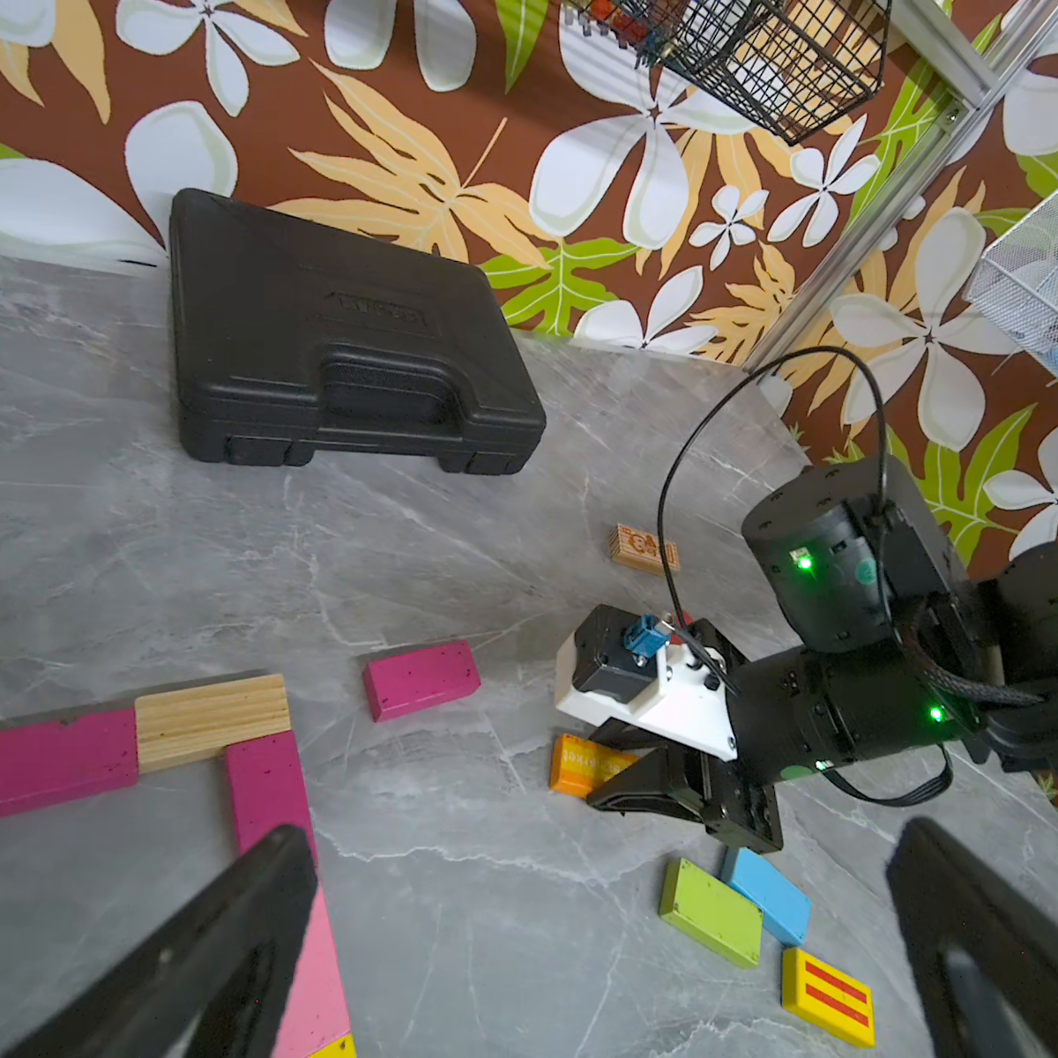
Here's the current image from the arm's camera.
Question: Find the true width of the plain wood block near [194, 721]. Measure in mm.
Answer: about 31 millimetres

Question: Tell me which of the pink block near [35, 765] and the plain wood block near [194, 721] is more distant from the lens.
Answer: the plain wood block

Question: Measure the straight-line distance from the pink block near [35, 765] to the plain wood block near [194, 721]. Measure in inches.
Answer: about 2.1 inches

